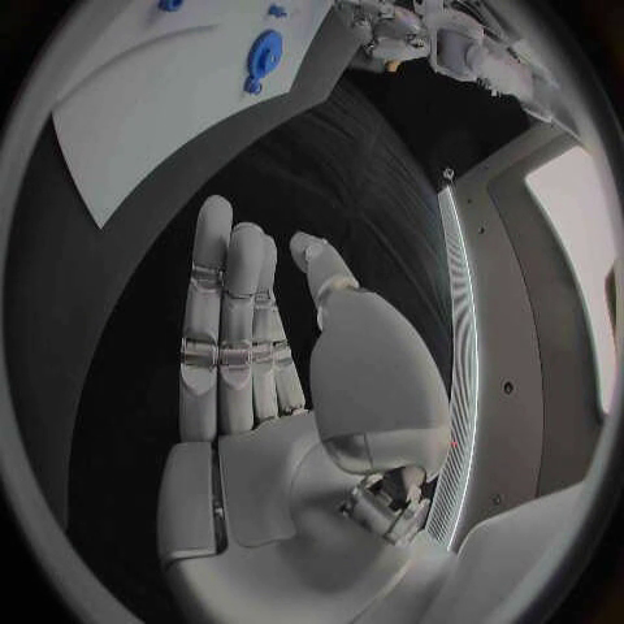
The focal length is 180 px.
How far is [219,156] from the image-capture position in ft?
0.750

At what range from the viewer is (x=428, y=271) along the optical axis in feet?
3.529

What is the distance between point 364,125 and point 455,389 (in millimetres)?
1883

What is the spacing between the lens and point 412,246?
1.029 m

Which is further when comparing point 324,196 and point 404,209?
point 404,209

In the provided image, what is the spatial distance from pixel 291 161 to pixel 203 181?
0.570m

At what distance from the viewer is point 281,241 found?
0.559 metres

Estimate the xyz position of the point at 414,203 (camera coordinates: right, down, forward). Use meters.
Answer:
(0.924, -0.751, 1.244)

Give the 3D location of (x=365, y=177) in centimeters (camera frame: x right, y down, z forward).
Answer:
(36.5, -66.8, 93.5)

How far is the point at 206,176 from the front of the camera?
9.10 inches

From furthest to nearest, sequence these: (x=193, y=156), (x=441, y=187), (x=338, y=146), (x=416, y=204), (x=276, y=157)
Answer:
1. (x=441, y=187)
2. (x=416, y=204)
3. (x=338, y=146)
4. (x=276, y=157)
5. (x=193, y=156)

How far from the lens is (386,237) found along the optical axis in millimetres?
887

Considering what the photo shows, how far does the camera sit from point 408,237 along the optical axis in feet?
3.385

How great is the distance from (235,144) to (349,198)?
68.3cm

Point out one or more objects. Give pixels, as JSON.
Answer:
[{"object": "knob", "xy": [264, 56]}]

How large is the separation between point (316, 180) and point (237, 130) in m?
0.568

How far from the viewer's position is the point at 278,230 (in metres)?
0.563

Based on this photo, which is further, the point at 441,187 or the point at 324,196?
the point at 441,187
